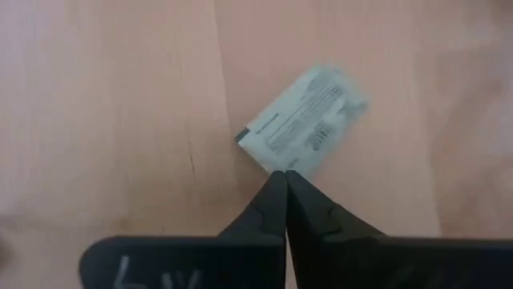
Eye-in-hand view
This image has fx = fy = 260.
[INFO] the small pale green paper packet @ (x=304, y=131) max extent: 5.7cm
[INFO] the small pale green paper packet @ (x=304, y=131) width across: 3.4cm
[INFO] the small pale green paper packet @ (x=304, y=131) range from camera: 11.7cm
